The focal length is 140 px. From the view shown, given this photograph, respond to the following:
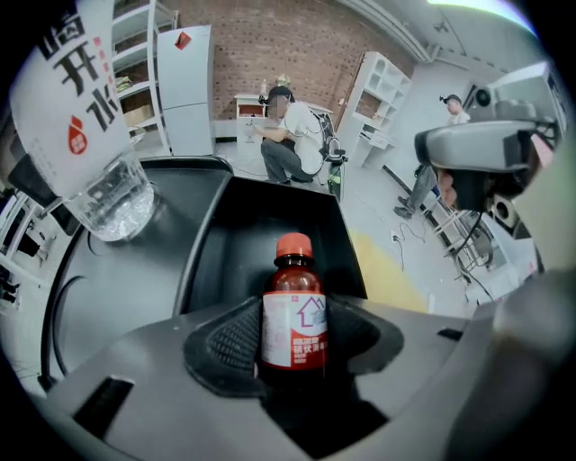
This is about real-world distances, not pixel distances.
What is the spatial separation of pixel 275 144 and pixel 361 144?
1719mm

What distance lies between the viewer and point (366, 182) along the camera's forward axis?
74.69 inches

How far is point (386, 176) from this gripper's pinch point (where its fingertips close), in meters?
3.121

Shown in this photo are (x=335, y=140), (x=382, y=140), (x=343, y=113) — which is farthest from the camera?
(x=343, y=113)

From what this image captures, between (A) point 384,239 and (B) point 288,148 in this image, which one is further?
(A) point 384,239

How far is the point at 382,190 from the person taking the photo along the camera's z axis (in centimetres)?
187.3

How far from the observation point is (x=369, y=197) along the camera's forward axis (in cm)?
164.1

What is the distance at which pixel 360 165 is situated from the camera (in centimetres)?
220.7

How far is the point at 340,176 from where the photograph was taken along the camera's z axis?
46.19 inches

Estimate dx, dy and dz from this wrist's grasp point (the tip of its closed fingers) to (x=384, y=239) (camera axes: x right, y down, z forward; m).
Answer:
(0.976, 0.052, 1.144)

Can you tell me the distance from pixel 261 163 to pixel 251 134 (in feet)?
1.275

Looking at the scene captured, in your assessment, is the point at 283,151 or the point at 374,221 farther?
the point at 374,221

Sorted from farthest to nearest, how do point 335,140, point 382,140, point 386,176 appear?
point 386,176
point 382,140
point 335,140

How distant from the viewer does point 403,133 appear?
70.06 inches

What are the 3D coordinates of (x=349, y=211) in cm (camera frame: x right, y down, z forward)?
(63.5, -19.2, 138.5)

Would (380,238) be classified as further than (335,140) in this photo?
Yes

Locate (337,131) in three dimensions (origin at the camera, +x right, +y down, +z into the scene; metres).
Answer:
(0.900, -1.842, 2.181)

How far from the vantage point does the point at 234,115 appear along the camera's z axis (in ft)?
5.232

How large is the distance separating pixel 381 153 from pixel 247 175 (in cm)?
248.2

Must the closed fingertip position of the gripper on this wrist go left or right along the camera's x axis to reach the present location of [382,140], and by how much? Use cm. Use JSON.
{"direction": "right", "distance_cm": 136.0}

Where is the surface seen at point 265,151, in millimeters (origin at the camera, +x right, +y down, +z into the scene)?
(-205, -629, 1009)

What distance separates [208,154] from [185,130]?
1.350 ft

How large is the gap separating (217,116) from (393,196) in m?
2.982

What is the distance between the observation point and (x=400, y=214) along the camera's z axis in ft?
5.146

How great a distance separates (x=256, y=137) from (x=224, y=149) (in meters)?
0.555

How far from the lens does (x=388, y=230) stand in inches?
53.04
